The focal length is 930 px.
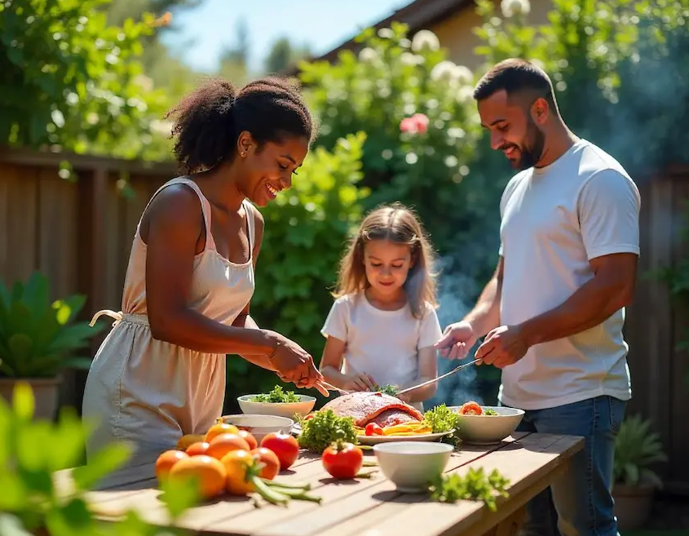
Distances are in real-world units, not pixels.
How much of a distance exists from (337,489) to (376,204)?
161 inches

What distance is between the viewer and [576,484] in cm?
309

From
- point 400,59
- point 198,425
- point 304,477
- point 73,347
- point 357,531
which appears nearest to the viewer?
point 357,531

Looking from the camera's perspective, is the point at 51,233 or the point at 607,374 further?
the point at 51,233

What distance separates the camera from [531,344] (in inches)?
119

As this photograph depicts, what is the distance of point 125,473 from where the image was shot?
7.15 feet

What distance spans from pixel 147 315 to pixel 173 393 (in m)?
0.24

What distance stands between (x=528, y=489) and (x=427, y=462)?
487 millimetres

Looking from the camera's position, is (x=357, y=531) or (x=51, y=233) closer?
(x=357, y=531)

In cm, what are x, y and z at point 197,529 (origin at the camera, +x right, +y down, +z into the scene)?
(-27, 48, 171)

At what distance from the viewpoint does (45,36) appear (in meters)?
5.30

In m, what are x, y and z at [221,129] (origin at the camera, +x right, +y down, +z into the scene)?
(-0.36, -0.41, 2.74)

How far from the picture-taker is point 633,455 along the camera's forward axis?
536 cm

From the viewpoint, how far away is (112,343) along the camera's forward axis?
266cm

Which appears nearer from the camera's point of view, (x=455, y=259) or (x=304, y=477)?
(x=304, y=477)

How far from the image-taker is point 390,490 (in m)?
2.06

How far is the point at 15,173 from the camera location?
5.55m

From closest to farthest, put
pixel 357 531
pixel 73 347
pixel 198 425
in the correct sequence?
pixel 357 531, pixel 198 425, pixel 73 347

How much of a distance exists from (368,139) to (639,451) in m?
2.69

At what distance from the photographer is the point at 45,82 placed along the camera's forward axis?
5.31 meters

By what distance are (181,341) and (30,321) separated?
9.92 ft

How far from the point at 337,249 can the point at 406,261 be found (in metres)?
1.67

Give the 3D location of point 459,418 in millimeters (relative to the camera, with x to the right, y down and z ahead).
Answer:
(336, 438, 2714)
